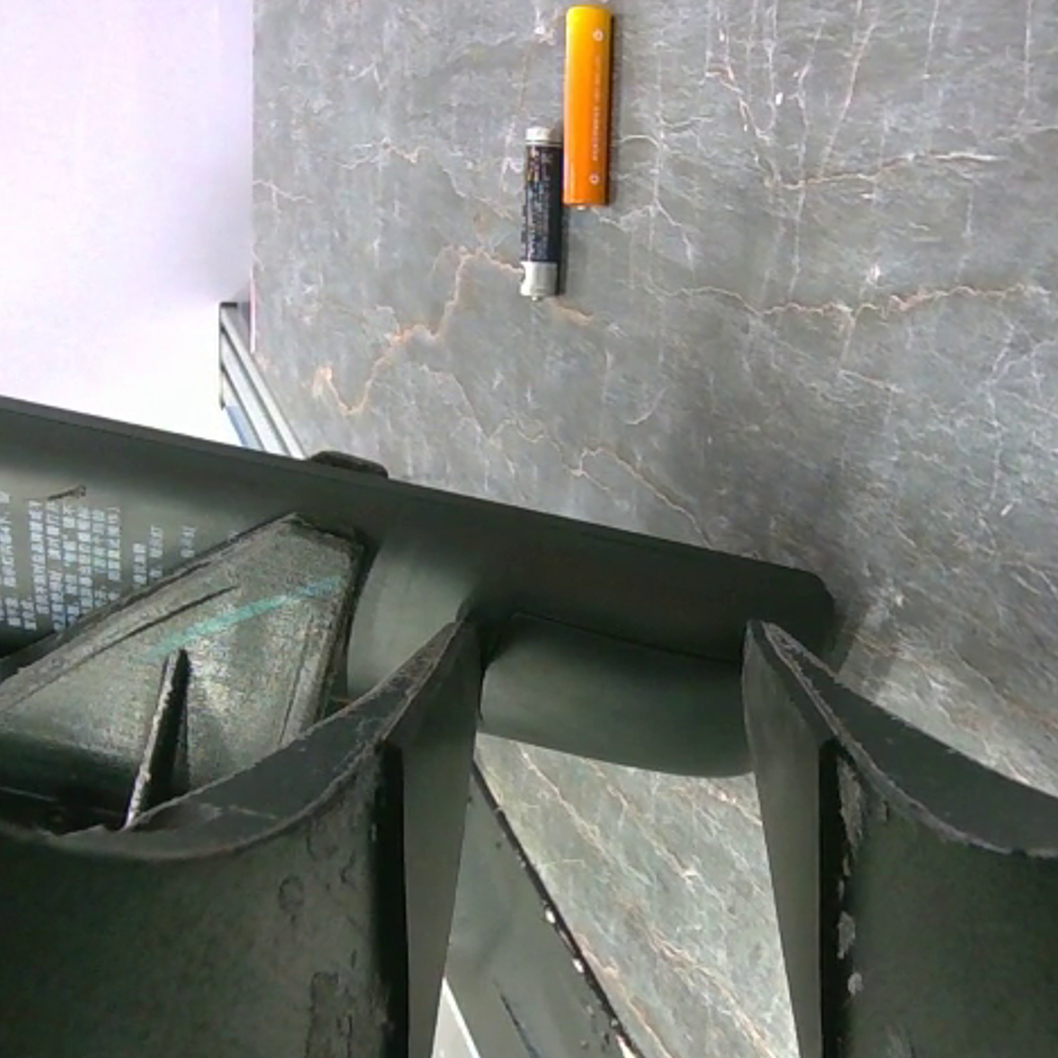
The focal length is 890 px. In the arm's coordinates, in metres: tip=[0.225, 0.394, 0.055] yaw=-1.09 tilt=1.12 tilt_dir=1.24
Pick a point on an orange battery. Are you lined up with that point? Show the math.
Orange battery: pixel (589, 23)
Where the gripper would land, going straight down: (609, 641)
Error right in the image ≈ -0.059 m
Error up in the image ≈ 0.123 m
Image right, in the arm's axes = (cos(yaw), sin(yaw)) = (cos(-1.09), sin(-1.09)) = (0.462, -0.887)
Image up, in the arm's axes = (-sin(yaw), cos(yaw)) = (0.887, 0.462)
Move = error right * image right + error up * image up = -0.059 * (0.462, -0.887) + 0.123 * (0.887, 0.462) = (0.082, 0.109) m
Goal = tip + move = (0.225, 0.394) + (0.082, 0.109) = (0.307, 0.503) m
Length of the move = sqrt(0.082^2 + 0.109^2) = 0.136 m
Lined up (within 0.02 m)? 0.136 >= 0.02, so no
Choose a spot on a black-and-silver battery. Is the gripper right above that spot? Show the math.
Black-and-silver battery: pixel (544, 143)
Where the gripper would land, going straight down: (609, 641)
Error right in the image ≈ -0.083 m
Error up in the image ≈ 0.103 m
Image right, in the arm's axes = (cos(yaw), sin(yaw)) = (cos(-1.09), sin(-1.09)) = (0.462, -0.887)
Image up, in the arm's axes = (-sin(yaw), cos(yaw)) = (0.887, 0.462)
Move = error right * image right + error up * image up = -0.083 * (0.462, -0.887) + 0.103 * (0.887, 0.462) = (0.053, 0.121) m
Goal = tip + move = (0.225, 0.394) + (0.053, 0.121) = (0.278, 0.515) m
Length of the move = sqrt(0.053^2 + 0.121^2) = 0.132 m
Lined up (within 0.02 m)? 0.132 >= 0.02, so no
